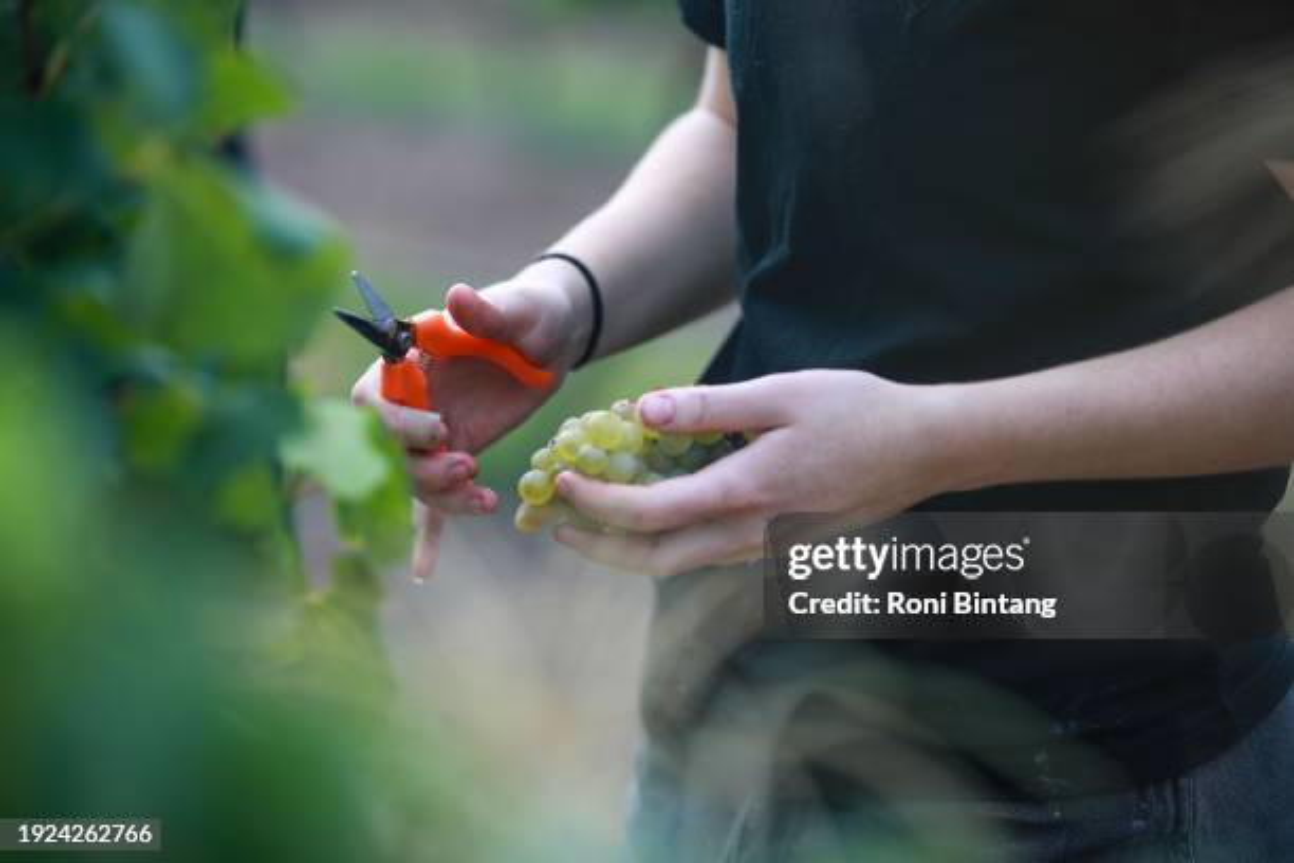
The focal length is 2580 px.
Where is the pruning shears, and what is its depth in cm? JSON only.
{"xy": [428, 347], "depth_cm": 125.6}
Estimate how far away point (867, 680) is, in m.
1.170
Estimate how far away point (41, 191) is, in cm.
79.5
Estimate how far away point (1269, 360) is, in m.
1.104
